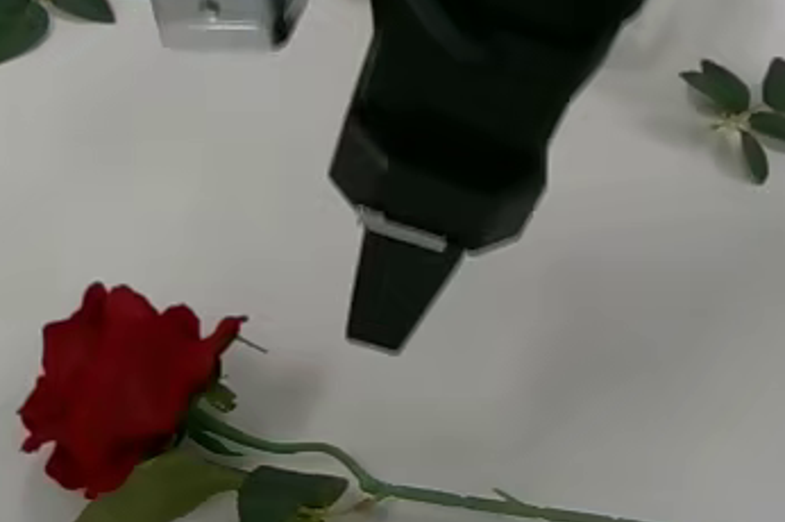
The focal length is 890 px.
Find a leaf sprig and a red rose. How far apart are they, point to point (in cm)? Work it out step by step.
Leaf sprig: at (7, 17), depth ≈ 58.8 cm
Red rose: at (114, 384), depth ≈ 33.4 cm
Difference across the image ≈ 25.0 cm
Depth difference = 58.8 − 33.4 = 25.4 cm
Straight-line distance = √(difference across the image² + depth difference²) = √(25.0² + 25.4²) = 35.6 cm
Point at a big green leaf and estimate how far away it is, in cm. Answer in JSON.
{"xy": [164, 489], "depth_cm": 34.3}
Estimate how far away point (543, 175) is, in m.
0.28
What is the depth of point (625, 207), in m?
0.54
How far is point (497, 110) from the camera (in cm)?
25.8
